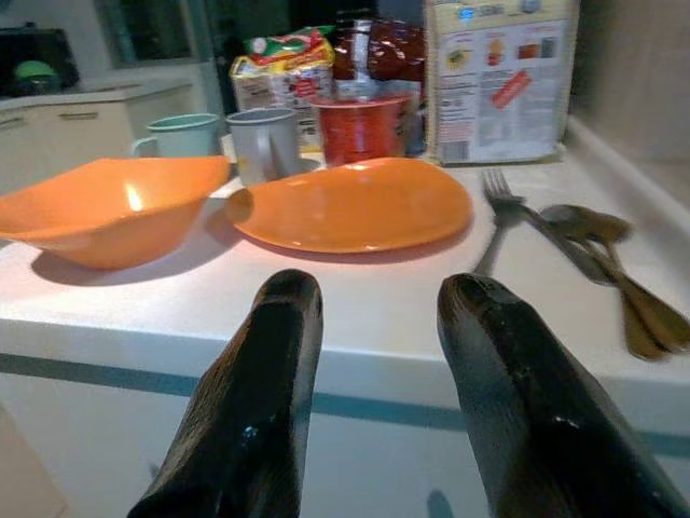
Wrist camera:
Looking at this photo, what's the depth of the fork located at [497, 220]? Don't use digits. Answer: thirty-six centimetres
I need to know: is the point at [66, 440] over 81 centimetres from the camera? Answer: no
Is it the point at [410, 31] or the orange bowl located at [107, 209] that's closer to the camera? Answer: the orange bowl located at [107, 209]
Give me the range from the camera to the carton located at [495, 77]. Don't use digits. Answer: forty-five centimetres
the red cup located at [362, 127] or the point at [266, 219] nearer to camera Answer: the point at [266, 219]
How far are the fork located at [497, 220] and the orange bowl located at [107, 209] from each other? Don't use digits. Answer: thirty-five centimetres
